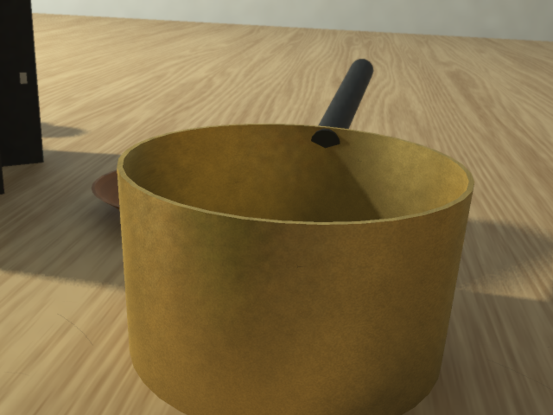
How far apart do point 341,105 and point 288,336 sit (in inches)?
9.81

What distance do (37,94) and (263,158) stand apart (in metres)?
0.370

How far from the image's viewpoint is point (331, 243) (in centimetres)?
28.7

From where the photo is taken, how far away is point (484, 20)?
2.746m

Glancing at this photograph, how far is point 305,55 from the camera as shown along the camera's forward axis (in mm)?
1864

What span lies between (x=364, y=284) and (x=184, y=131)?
0.191m

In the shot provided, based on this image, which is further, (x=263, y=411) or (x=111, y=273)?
(x=111, y=273)

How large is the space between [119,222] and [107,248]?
0.059m

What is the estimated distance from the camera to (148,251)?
0.322 meters

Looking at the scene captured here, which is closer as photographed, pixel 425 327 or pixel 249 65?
pixel 425 327

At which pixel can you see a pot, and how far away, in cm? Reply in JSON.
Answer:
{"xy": [290, 282], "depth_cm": 29.2}

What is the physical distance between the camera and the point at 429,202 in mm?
420

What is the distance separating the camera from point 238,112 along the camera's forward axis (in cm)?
106.7

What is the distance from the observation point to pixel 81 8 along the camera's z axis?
9.677 feet

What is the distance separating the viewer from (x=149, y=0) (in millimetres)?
2899

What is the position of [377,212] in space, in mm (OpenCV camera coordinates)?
(71, 3, 462)

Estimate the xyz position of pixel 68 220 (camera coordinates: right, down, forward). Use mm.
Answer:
(-187, 11, 587)

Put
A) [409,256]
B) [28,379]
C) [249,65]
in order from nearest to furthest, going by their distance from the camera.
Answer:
[409,256]
[28,379]
[249,65]
